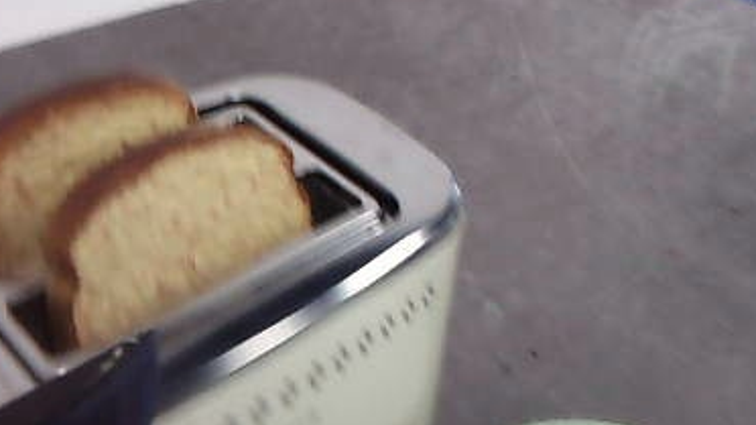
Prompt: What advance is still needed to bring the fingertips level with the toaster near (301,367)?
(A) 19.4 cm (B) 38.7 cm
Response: A

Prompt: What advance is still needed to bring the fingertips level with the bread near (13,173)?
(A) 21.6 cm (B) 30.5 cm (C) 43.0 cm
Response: A

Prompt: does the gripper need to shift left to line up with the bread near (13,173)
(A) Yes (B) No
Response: A

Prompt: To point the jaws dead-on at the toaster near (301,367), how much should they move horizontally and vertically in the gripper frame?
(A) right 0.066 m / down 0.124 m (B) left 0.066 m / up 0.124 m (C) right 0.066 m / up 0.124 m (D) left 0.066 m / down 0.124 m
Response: D

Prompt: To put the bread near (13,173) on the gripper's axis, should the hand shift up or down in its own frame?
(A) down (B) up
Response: A

